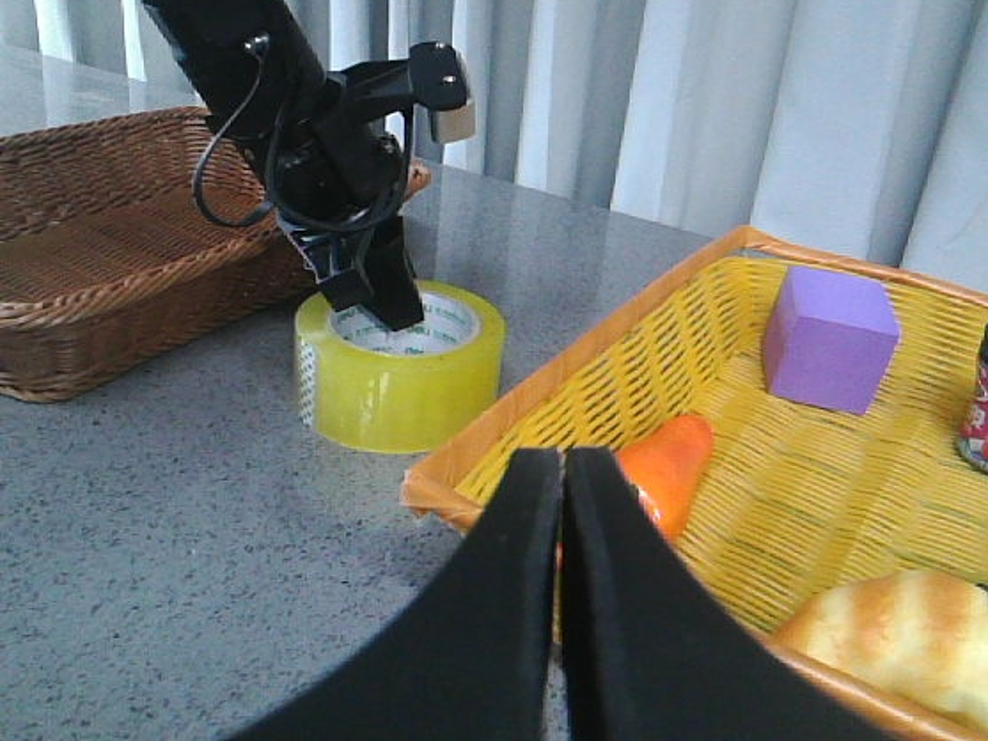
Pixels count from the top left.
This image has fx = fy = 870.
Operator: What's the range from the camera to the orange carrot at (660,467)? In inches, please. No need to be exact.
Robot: 15 in.
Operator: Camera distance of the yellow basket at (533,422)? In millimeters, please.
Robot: 361 mm.
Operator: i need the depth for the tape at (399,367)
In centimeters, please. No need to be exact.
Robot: 43 cm.
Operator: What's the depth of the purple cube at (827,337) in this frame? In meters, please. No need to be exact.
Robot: 0.49 m.
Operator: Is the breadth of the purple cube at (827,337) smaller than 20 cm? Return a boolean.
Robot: True
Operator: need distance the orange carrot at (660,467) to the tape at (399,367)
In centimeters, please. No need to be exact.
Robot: 14 cm.
